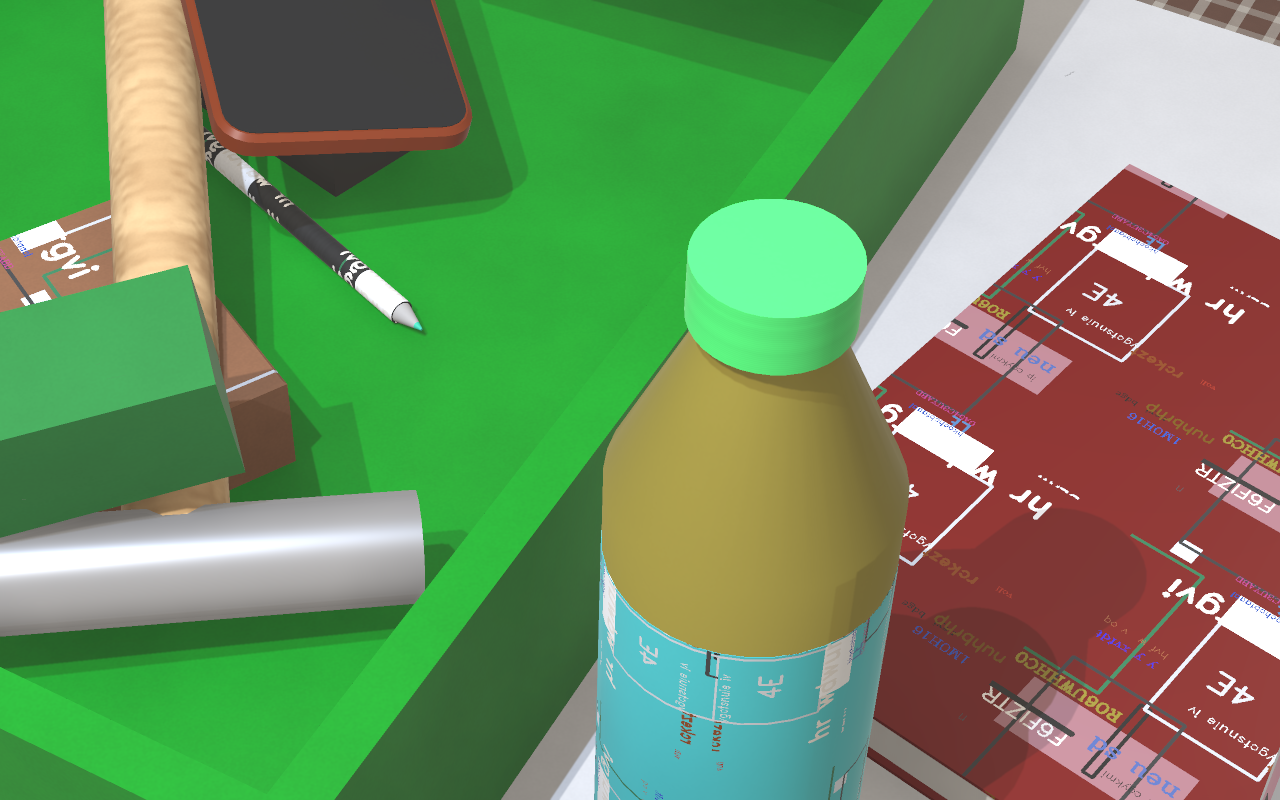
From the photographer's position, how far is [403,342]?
2.022ft

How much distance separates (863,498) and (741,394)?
0.032m

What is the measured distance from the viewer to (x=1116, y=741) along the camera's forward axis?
514 mm

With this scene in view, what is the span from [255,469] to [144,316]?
0.088 m

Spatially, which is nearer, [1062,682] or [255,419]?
[1062,682]

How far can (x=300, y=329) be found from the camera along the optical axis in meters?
0.619

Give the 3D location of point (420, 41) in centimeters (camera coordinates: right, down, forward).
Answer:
(-6.1, -9.9, 63.3)

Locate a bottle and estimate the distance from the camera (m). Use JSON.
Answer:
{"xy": [750, 530], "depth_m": 0.397}

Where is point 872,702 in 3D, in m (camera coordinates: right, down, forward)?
(0.046, 0.059, 0.451)

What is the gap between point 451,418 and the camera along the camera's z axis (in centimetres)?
59.7

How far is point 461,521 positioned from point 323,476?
1.51 inches

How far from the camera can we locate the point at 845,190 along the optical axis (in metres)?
0.599

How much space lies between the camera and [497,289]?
2.074 feet

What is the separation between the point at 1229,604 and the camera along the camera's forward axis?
21.41 inches

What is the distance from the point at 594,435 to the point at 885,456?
101 mm

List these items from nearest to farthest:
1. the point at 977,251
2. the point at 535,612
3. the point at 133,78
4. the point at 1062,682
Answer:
the point at 535,612 → the point at 1062,682 → the point at 133,78 → the point at 977,251

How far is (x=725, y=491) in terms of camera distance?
1.296 ft

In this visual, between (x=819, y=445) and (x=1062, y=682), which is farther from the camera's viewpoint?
(x=1062, y=682)
